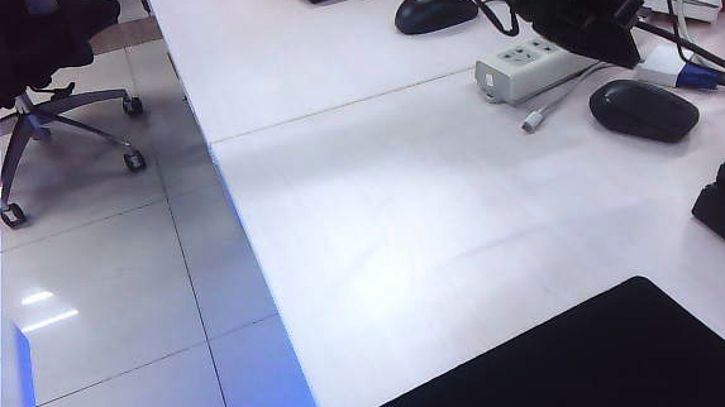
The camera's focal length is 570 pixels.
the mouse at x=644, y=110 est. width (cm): 5.2
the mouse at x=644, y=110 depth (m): 0.523
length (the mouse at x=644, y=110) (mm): 96
